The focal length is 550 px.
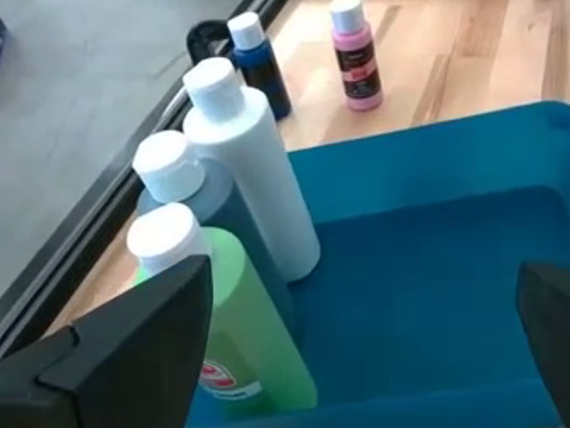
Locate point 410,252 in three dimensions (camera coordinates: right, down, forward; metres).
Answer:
(0.087, 0.027, 0.376)

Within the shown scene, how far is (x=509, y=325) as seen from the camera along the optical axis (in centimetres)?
32.0

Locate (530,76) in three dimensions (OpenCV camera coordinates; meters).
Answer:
(0.215, -0.120, 0.462)

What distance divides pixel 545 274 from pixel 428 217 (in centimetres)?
30.2

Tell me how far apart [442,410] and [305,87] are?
37.0 centimetres

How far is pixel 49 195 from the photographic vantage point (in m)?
2.10

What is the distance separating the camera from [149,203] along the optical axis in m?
0.27

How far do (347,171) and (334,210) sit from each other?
3.8 centimetres

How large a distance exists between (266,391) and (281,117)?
30.8 centimetres

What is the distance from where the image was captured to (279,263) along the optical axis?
365mm

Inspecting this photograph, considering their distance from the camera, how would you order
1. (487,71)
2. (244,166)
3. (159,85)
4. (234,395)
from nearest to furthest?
(234,395) → (244,166) → (487,71) → (159,85)

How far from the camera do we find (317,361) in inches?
13.40

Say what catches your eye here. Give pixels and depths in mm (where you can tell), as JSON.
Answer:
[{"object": "green bottle", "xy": [222, 318]}, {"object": "pink bottle", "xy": [352, 53], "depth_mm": 453}]

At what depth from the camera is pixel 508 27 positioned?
1.701 feet

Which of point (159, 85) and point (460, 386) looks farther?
point (159, 85)

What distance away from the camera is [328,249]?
397 millimetres

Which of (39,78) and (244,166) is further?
(39,78)

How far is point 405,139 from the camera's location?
36.2 centimetres
